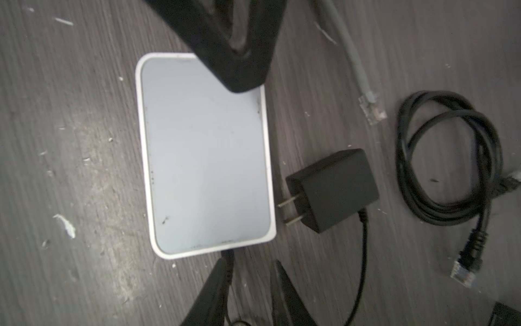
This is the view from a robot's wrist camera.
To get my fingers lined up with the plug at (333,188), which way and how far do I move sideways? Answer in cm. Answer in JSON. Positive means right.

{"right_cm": 5.4}

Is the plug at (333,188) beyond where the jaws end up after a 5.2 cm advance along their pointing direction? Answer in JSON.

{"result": false}

